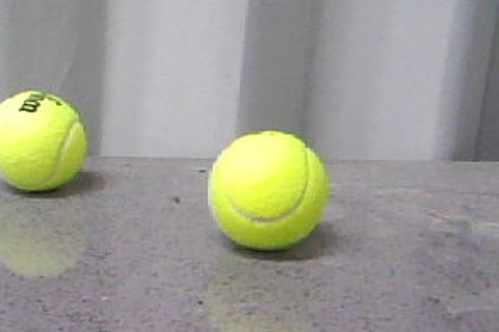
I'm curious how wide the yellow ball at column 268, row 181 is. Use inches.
The real-world width of the yellow ball at column 268, row 181 is close to 2.5 inches.
